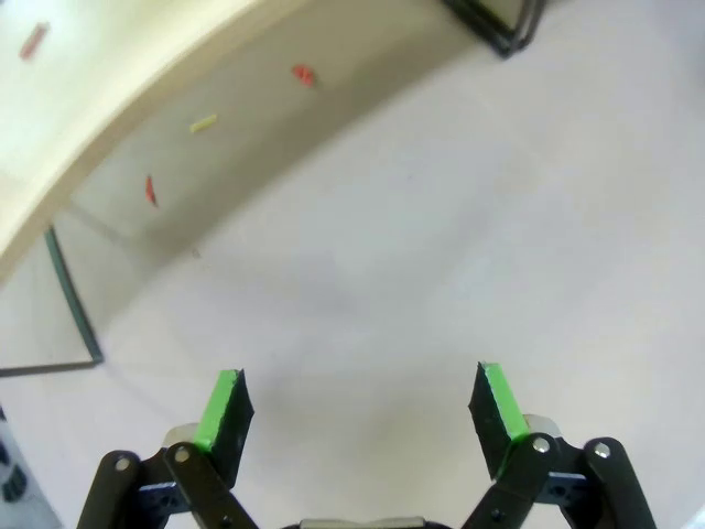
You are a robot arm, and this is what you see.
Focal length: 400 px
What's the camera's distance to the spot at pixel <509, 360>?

~240 mm.

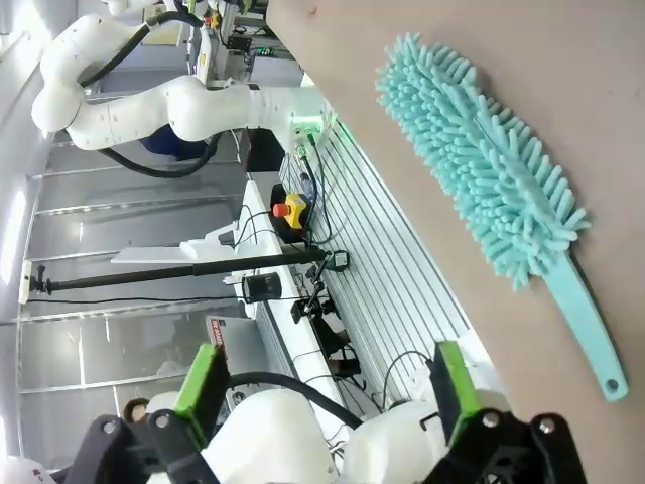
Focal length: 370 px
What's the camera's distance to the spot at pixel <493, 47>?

~304 mm.

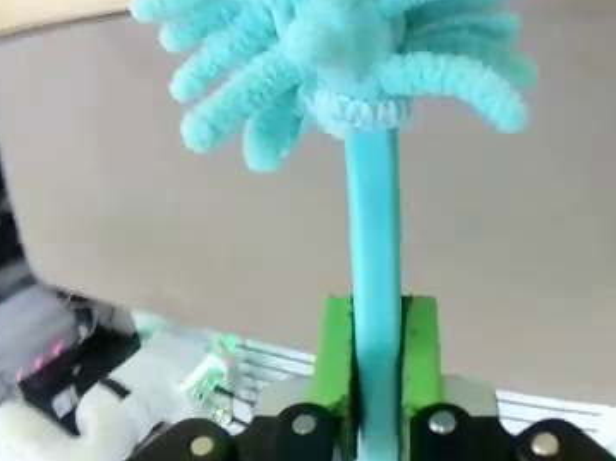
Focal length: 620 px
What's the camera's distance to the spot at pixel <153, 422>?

~947 mm.

